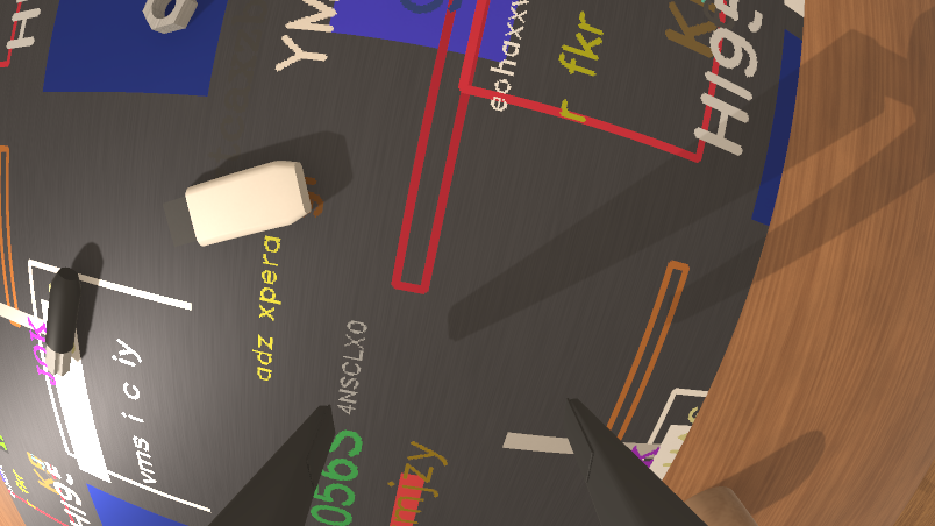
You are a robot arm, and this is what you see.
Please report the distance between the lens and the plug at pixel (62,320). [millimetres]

132 mm

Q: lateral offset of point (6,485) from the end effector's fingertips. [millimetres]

Left 330 mm

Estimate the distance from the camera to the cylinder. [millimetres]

158 mm

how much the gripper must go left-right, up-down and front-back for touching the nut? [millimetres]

Left 89 mm, up 128 mm, forward 13 mm

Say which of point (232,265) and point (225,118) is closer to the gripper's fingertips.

Point (232,265)

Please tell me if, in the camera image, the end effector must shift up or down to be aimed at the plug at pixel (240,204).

Up

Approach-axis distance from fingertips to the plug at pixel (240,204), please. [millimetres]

13 mm

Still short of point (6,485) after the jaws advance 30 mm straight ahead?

No

